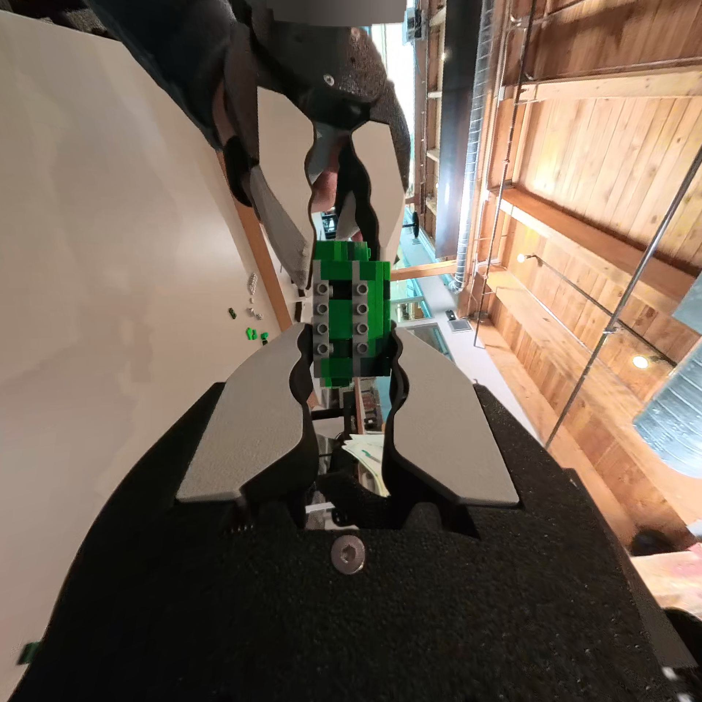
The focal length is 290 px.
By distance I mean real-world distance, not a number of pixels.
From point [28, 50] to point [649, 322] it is 389 cm.
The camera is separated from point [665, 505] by 279 cm.
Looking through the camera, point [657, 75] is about 203 cm away.
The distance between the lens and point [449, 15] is 363 cm.
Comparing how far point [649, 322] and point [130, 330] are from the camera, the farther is point [649, 322].
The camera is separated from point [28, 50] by 19 cm.
